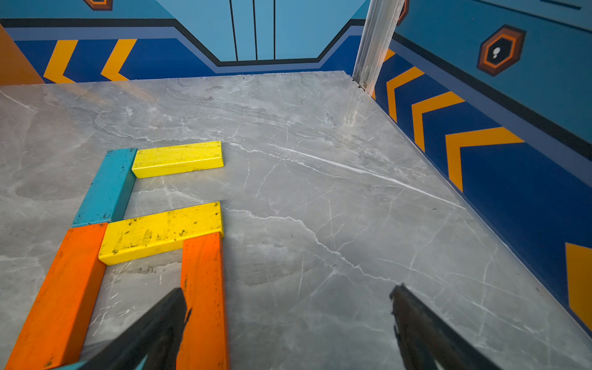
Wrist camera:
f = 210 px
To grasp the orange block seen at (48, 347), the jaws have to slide left.
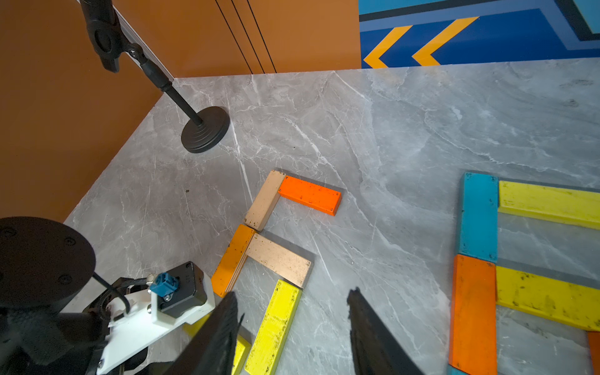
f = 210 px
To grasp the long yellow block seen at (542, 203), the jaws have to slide right.
